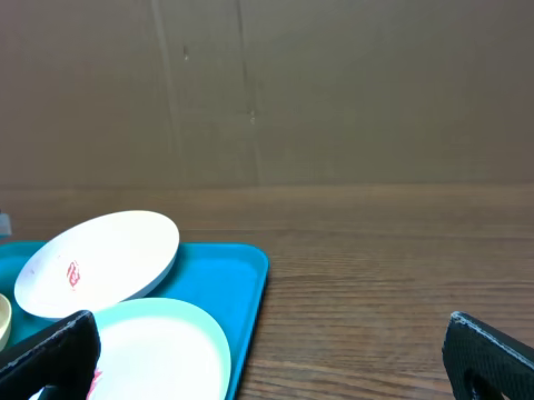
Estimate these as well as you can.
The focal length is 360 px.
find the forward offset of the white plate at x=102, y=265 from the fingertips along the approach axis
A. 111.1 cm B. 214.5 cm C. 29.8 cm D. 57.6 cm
C
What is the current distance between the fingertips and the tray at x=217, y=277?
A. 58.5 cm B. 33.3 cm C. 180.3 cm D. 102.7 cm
B
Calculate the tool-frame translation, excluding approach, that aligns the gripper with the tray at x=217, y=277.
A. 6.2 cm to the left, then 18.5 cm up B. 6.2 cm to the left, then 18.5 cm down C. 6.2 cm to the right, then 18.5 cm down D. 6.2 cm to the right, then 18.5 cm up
B
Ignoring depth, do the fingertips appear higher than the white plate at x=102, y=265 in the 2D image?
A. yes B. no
B
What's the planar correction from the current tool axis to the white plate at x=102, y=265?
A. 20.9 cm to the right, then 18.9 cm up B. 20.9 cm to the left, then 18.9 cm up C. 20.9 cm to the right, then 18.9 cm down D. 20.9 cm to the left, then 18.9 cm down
D
